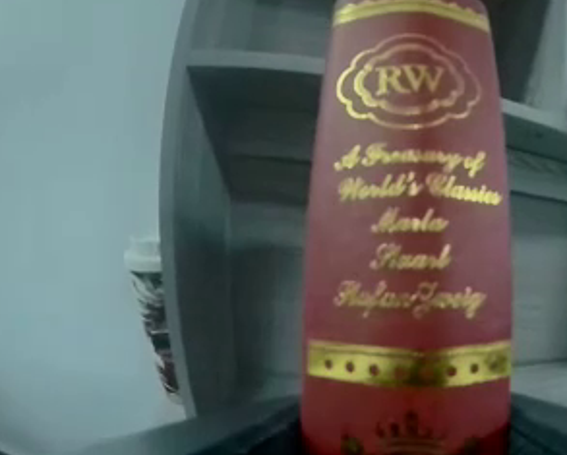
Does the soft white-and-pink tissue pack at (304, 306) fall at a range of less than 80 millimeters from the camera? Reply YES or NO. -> can't see any soft white-and-pink tissue pack
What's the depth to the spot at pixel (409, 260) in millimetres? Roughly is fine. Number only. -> 57
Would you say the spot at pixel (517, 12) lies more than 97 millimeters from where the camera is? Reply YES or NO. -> YES
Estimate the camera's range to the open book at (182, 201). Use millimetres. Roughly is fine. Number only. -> no open book in this image
